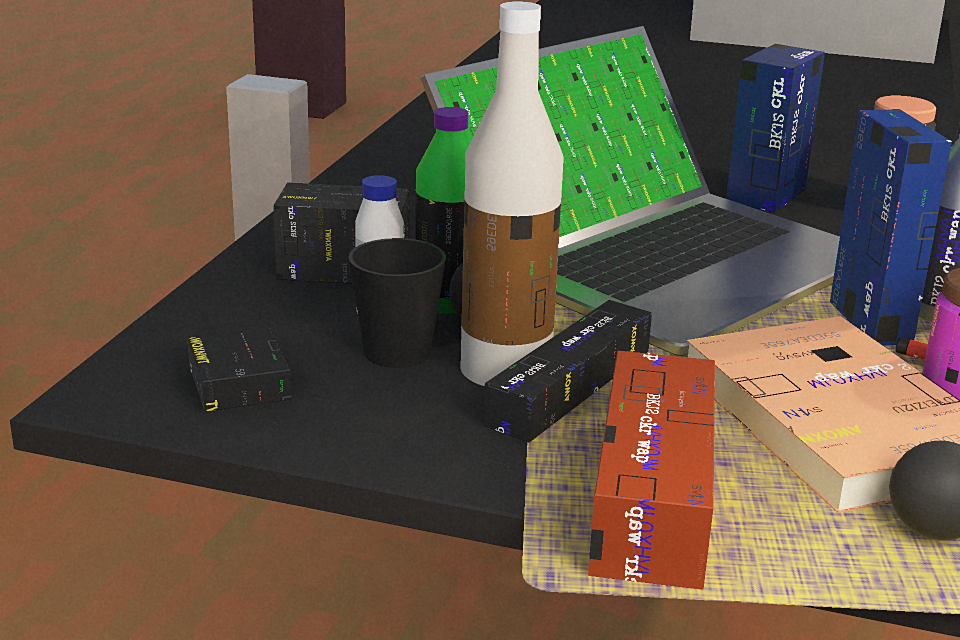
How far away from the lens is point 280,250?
4.083 ft

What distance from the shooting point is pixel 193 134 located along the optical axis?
367.5cm

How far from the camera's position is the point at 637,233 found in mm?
1353

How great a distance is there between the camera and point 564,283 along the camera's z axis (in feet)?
4.06

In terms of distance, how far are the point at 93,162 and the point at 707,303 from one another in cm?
257.4

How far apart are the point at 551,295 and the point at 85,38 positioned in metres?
3.94

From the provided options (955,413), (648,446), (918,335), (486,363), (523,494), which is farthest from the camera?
(918,335)

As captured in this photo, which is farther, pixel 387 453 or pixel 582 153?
pixel 582 153

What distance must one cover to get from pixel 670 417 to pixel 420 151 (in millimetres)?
779

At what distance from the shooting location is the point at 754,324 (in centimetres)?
119.6

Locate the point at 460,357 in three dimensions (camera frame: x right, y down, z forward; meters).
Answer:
(-0.017, 0.032, 1.124)

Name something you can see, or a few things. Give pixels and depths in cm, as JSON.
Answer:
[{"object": "ball", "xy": [928, 489], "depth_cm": 86.5}]

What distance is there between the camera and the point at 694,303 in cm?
120.5

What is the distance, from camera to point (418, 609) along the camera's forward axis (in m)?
1.82

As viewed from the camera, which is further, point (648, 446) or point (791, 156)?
point (791, 156)

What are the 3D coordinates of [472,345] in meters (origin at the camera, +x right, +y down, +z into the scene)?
(-0.006, 0.021, 1.071)

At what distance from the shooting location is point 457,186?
115.0 cm

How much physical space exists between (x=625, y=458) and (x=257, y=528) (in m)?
1.22
